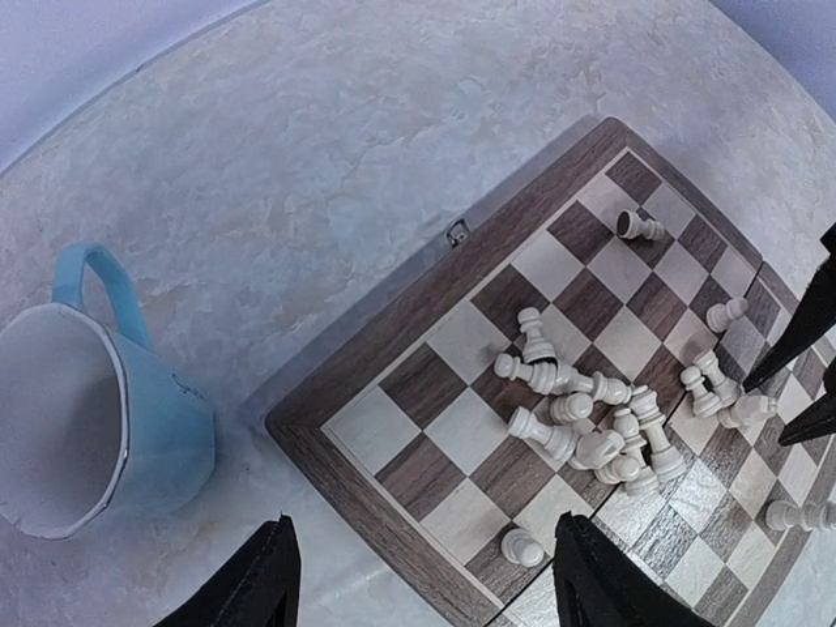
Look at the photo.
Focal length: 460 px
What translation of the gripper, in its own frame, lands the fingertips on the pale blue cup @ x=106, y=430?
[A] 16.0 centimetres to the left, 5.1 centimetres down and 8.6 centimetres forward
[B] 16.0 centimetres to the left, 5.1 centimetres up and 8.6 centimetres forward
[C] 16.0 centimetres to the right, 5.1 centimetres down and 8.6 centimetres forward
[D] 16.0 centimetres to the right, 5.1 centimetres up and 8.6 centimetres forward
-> A
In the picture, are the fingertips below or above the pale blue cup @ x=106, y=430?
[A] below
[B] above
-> A
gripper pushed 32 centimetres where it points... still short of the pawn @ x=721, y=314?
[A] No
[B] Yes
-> A
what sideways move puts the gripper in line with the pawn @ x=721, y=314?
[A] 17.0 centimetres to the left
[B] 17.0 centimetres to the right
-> B
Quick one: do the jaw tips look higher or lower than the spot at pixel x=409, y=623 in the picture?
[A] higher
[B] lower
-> A
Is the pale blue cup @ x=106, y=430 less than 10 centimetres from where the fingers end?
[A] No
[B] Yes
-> A
